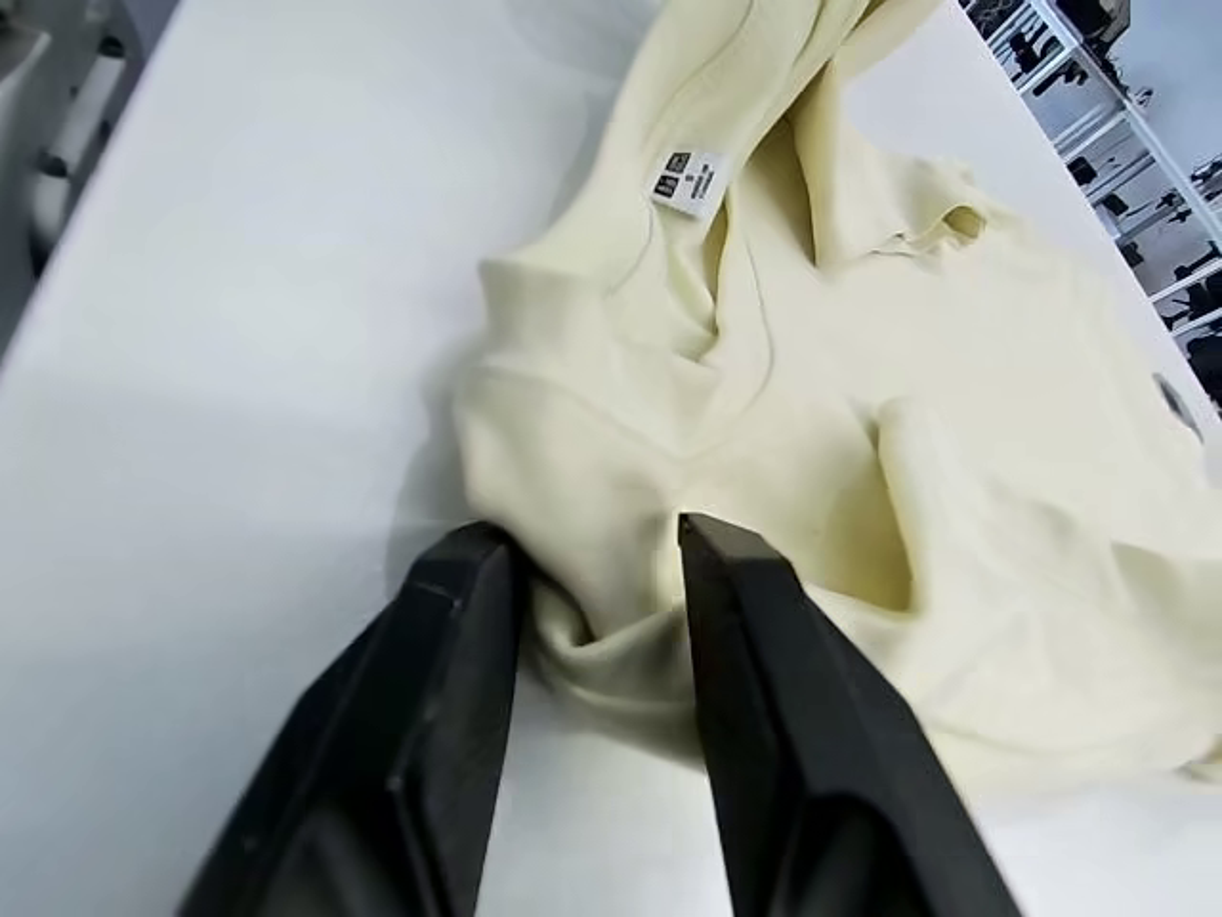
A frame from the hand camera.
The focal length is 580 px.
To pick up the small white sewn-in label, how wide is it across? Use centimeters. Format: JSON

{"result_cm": 1.8}

